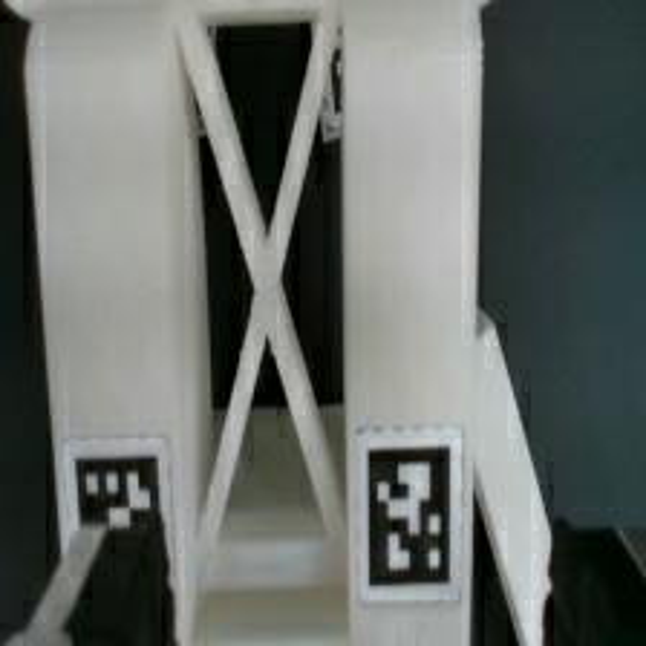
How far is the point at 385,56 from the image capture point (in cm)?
10.3

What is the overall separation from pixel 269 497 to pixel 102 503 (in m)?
0.05

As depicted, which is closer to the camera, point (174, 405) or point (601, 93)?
point (174, 405)

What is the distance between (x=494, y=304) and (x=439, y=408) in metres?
0.11

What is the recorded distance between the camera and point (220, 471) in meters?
0.12

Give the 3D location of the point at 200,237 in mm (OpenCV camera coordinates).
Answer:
(-39, -14, 138)

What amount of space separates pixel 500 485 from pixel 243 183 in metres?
0.13

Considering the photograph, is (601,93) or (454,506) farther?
(601,93)

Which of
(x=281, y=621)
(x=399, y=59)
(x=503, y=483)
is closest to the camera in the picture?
(x=399, y=59)

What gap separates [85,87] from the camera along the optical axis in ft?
0.35

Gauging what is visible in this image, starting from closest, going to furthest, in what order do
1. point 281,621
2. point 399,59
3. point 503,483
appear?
point 399,59
point 281,621
point 503,483

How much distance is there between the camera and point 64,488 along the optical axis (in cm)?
11.6

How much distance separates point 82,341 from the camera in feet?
0.37

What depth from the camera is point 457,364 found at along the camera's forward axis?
112 mm

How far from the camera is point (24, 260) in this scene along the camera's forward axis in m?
0.20

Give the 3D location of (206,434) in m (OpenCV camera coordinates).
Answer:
(-0.038, 0.020, 0.141)

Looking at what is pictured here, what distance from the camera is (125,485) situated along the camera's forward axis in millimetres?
116

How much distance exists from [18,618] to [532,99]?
27.8cm

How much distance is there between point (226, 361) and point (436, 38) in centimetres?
13.6

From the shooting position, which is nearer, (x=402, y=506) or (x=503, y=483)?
(x=402, y=506)

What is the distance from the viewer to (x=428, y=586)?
11.8cm

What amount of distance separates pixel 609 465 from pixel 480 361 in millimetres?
88

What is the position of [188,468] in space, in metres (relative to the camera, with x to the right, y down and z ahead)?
(-0.037, 0.023, 0.122)
